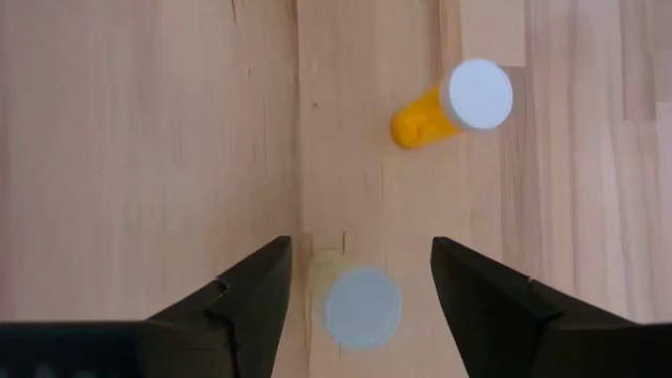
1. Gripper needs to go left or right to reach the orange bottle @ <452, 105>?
Right
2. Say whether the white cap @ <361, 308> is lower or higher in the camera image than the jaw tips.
Lower
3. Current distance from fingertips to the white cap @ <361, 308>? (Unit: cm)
1.9 cm
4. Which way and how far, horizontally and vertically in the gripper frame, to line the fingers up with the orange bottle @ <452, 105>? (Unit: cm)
3.1 cm to the right; 4.3 cm up
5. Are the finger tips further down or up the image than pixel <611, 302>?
Up
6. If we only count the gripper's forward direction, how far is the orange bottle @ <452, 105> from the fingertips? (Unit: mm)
25 mm
